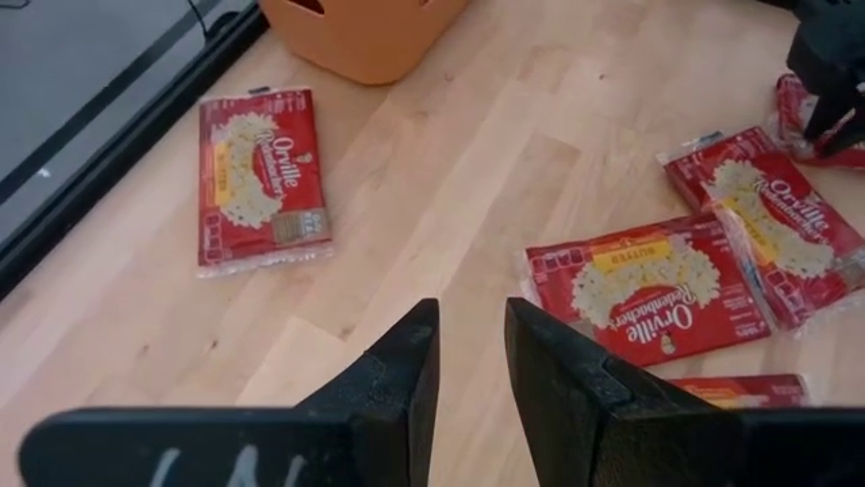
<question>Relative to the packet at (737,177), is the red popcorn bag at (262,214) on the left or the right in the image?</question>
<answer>Left</answer>
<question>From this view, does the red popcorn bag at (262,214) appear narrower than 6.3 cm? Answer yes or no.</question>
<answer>No</answer>
